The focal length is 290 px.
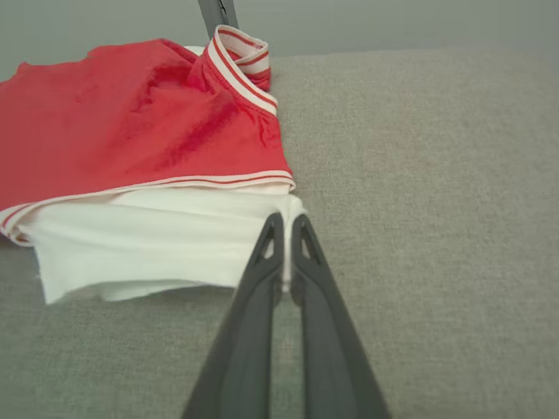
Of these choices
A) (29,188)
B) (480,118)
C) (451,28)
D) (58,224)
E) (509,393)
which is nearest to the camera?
(509,393)

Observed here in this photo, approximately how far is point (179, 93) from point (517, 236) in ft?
0.850

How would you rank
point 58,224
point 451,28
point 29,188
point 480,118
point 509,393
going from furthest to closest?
point 451,28 > point 480,118 > point 29,188 > point 58,224 > point 509,393

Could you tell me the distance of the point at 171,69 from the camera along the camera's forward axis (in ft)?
0.773

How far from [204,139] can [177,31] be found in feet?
1.597

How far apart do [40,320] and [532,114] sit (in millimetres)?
386

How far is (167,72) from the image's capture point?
23.5cm

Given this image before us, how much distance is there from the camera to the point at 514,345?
0.138 metres

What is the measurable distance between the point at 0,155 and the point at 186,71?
0.492ft

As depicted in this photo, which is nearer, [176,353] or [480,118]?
[176,353]

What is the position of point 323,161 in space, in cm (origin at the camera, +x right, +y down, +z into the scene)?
(3.3, -3.6, 21.2)

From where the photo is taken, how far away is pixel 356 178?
0.657ft

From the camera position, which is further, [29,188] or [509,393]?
[29,188]

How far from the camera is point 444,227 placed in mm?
174

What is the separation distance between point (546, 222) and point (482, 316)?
0.082 m

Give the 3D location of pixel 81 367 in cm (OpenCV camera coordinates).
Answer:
(-10.7, 8.5, 15.5)

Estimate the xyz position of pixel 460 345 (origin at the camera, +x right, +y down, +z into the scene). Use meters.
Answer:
(0.093, 0.070, 0.141)

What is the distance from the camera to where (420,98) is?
244 mm

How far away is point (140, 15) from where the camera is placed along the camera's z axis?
542 millimetres

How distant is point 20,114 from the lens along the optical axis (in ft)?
0.747

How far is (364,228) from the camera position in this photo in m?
0.179

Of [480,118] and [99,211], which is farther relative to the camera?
[480,118]

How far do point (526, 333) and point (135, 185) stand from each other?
237 mm
